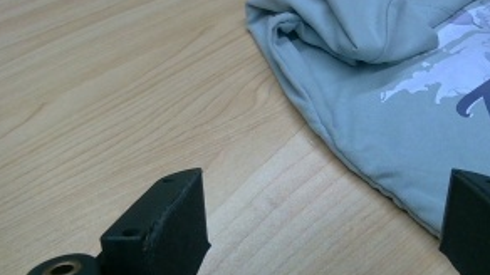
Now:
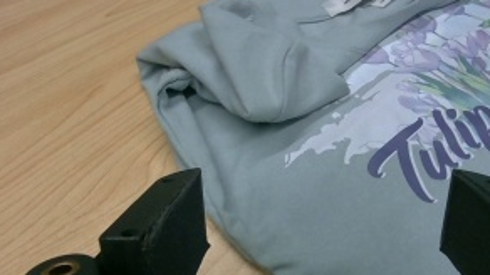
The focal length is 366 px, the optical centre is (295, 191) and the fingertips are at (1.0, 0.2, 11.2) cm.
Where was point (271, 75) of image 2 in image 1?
[375, 20]
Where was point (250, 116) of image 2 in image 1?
[358, 52]
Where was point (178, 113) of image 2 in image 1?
[287, 49]
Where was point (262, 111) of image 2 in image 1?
[368, 49]
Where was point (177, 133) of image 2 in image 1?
[288, 63]
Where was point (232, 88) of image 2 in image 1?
[341, 27]
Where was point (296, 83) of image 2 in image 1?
[396, 29]
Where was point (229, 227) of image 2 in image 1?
[337, 141]
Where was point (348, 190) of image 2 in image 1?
[439, 124]
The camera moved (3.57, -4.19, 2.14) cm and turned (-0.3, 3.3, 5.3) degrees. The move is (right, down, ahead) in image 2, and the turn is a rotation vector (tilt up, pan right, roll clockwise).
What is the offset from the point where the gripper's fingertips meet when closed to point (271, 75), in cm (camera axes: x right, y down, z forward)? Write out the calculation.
In image 1: (375, 20)
Lens distortion: small
Corrected for the turn = (375, 20) rotated by (0.3, -3.3, -5.3) degrees = (337, 14)
Shift in x = 337 - 271 = 66 px
Pixels from centre = 337 - 295 = 42 px
Depth = (focal length * move right - pixels from centre * move ahead) / shift = (366 * 3.57 - 42 * 2.14) / 66 = (1306.62 - 89.88) / 66 = 1216.74 / 66 = 18.4 cm
Right of the camera = (x - centre x) * depth / focal length = (271 - 295) * 18.4 / 366 = -1.2 cm
Down from the camera = (y - centre y) * depth / focal length = (75 - 191) * 18.4 / 366 = -5.8 cm
Offset = (right, down, depth) - fingertips = (-1.2, -5.8, 18.4) - (1.0, 0.2, 11.2) = (-2.2, -6.0, 7.2) cm
Between the fingers? no
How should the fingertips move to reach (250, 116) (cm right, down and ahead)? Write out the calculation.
In image 1: (358, 52)
Lens distortion: small
Corrected for the turn = (358, 52) rotated by (0.3, -3.3, -5.3) degrees = (324, 47)
Shift in x = 324 - 250 = 74 px
Pixels from centre = 324 - 295 = 29 px
Depth = (focal length * move right - pixels from centre * move ahead) / shift = (366 * 3.57 - 29 * 2.14) / 74 = (1306.62 - 62.06) / 74 = 1244.56 / 74 = 16.8 cm
Right of the camera = (x - centre x) * depth / focal length = (250 - 295) * 16.8 / 366 = -2.1 cm
Down from the camera = (y - centre y) * depth / focal length = (116 - 191) * 16.8 / 366 = -3.4 cm
Offset = (right, down, depth) - fingertips = (-2.1, -3.4, 16.8) - (1.0, 0.2, 11.2) = (-3.1, -3.6, 5.6) cm
Between the fingers? no
